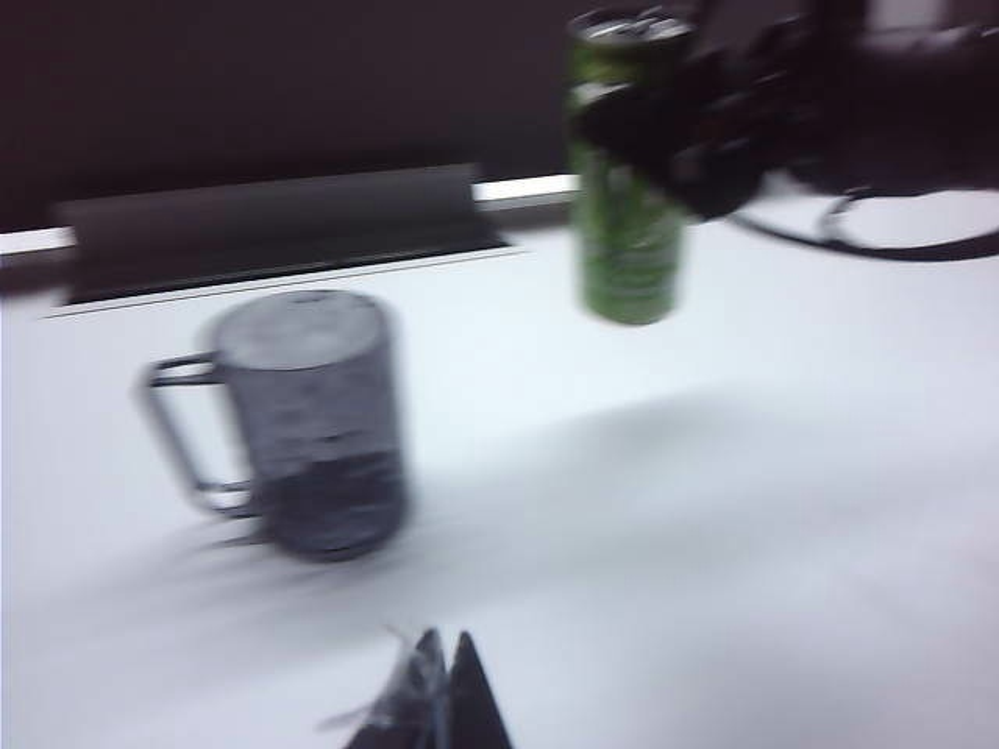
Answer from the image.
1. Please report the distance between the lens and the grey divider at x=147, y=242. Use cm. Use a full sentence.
Along the camera's viewing axis, the grey divider at x=147, y=242 is 60.2 centimeters out.
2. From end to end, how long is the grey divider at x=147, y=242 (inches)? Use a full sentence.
Tip to tip, the grey divider at x=147, y=242 measures about 13.5 inches.
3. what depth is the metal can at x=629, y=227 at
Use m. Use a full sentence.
The metal can at x=629, y=227 has a depth from the camera of 0.328 meters.
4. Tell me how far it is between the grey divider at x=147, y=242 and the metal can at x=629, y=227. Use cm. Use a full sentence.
From the grey divider at x=147, y=242 to the metal can at x=629, y=227 it is 45.7 centimeters.
